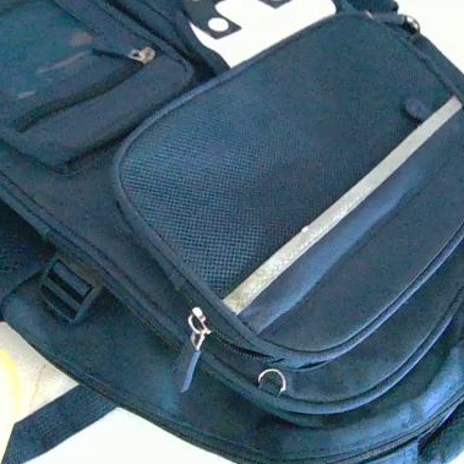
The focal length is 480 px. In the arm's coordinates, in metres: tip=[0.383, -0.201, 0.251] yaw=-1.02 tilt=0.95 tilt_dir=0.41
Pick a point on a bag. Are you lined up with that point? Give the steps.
Bag: pixel (176, 147)
Where the gripper would land if it went straight down: (185, 423)
Error right in the picture ≈ -0.015 m
Error up in the picture ≈ 0.129 m
Picture right, in the arm's axes = (cos(yaw), sin(yaw)) = (cos(-1.02), sin(-1.02)) = (0.523, -0.852)
Picture up, in the arm's axes = (-sin(yaw), cos(yaw)) = (0.852, 0.523)
Move = error right × picture right + error up × picture up = -0.015 × (0.523, -0.852) + 0.129 × (0.852, 0.523) = (0.102, 0.080) m
Target = tip + move = (0.383, -0.201) + (0.102, 0.080) = (0.485, -0.121) m
Length of the move = √(0.102² + 0.080²) = 0.130 m
Lined up (within 0.02 m)? 0.130 ≥ 0.02, so no
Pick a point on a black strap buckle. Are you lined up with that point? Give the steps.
Black strap buckle: pixel (71, 288)
Where the gripper would land if it went straight down: (185, 423)
Error right in the picture ≈ -0.064 m
Error up in the picture ≈ 0.064 m
Picture right, in the arm's axes = (cos(yaw), sin(yaw)) = (cos(-1.02), sin(-1.02)) = (0.523, -0.852)
Picture up, in the arm's axes = (-sin(yaw), cos(yaw)) = (0.852, 0.523)
Move = error right × picture right + error up × picture up = -0.064 × (0.523, -0.852) + 0.064 × (0.852, 0.523) = (0.021, 0.088) m
Target = tip + move = (0.383, -0.201) + (0.021, 0.088) = (0.404, -0.113) m
Length of the move = √(0.021² + 0.088²) = 0.090 m
Lined up (within 0.02 m)? 0.090 ≥ 0.02, so no
